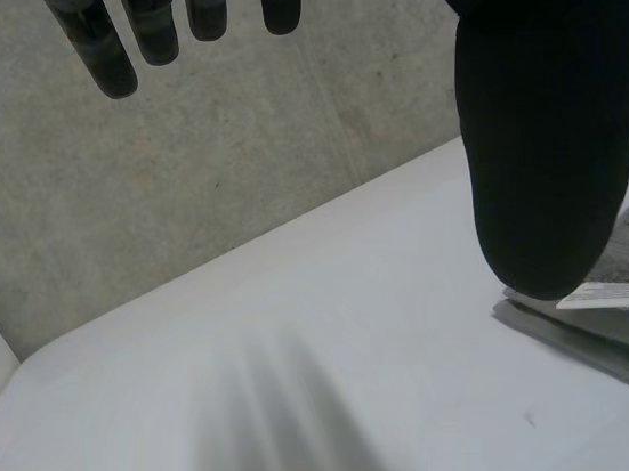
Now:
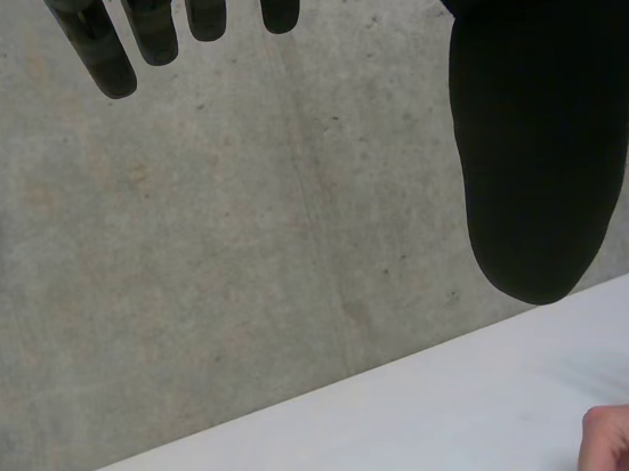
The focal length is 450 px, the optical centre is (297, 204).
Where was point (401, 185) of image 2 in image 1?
out of view
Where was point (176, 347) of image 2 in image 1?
[172, 177]
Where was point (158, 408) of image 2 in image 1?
[166, 242]
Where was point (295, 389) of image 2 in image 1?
[302, 206]
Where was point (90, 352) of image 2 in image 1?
[83, 193]
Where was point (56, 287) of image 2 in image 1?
[29, 128]
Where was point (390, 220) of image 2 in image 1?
[377, 17]
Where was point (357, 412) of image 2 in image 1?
[370, 204]
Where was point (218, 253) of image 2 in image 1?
[198, 71]
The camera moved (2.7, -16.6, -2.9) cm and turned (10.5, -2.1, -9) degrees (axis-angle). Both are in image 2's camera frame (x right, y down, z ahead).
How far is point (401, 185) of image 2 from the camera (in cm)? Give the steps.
Same point in image 1: out of view, so can't triangulate
Estimated depth ≈ 76.9 cm
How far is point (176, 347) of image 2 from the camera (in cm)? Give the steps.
Same point in image 1: (172, 177)
Lens distortion: small
Without the rotation = (172, 177) rotated by (-10.5, 2.1, 9) degrees = (189, 241)
Shift in y = 241 - 347 = -106 px
Pixels from centre = 241 - 204 = 37 px
Depth = (focal length · move down - pixels from centre · move ahead) / shift = (450 · (-16.6) - 37 · (-2.9)) / (-106) = (-7470 - (-107.3)) / (-106) = -7362.7 / (-106) = 69.5 cm
